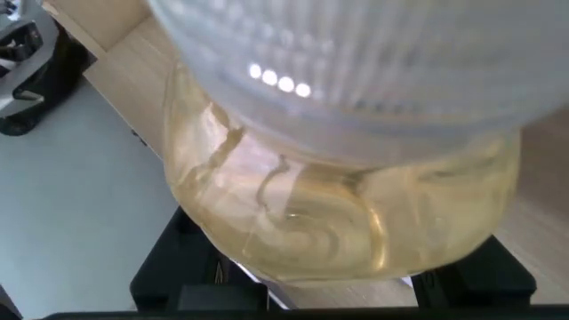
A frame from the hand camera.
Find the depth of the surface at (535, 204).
Roughly 0.292 m from the viewpoint.
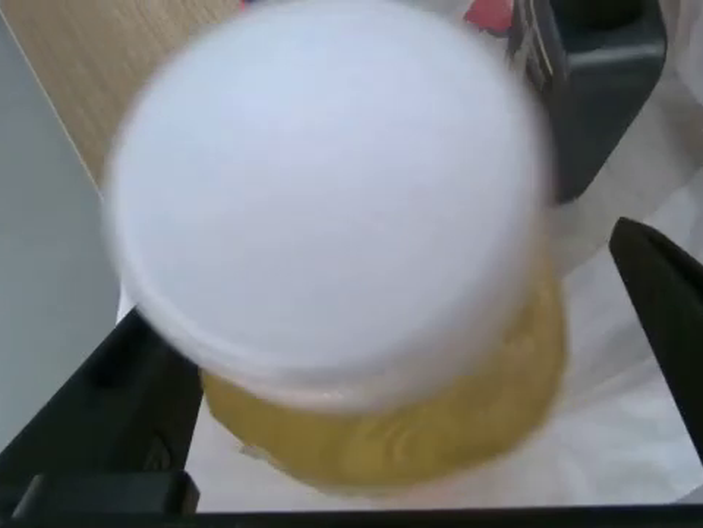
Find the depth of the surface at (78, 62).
Roughly 0.242 m from the viewpoint.
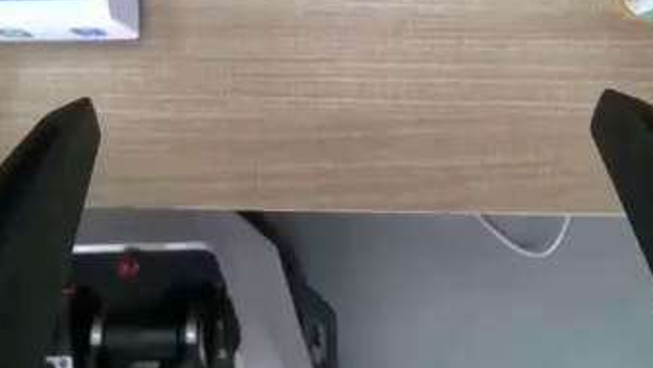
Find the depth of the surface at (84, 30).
Roughly 0.318 m from the viewpoint.
